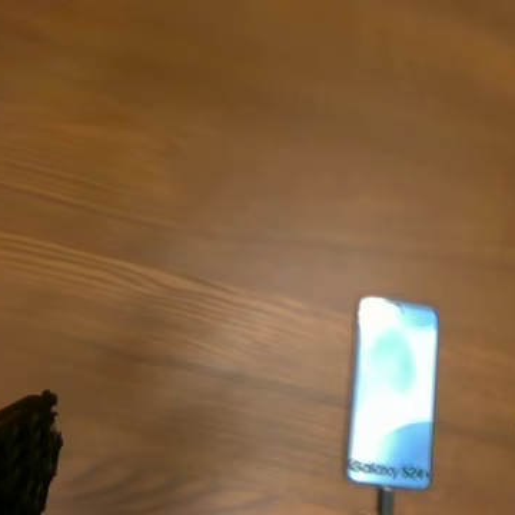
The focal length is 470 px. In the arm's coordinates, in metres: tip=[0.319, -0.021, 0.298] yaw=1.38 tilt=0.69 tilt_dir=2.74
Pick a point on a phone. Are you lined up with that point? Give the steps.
Phone: at (391, 427)
Going straight down, the gripper lands at: (213, 375)
Gap right in the image ≈ 0.156 m
Gap up in the image ≈ -0.044 m
Image right, in the arm's axes = (cos(yaw), sin(yaw)) = (cos(1.38), sin(1.38)) = (0.190, 0.982)
Image up, in the arm's axes = (-sin(yaw), cos(yaw)) = (-0.982, 0.190)
Move = gap right × image right + gap up × image up = 0.156 × (0.190, 0.982) + (-0.044) × (-0.982, 0.190) = (0.073, 0.145) m
Goal = tip + move = (0.319, -0.021) + (0.073, 0.145) = (0.392, 0.124) m
Length of the move = √(0.073² + 0.145²) = 0.162 m
Lined up (within 0.02 m)? 0.162 ≥ 0.02, so no
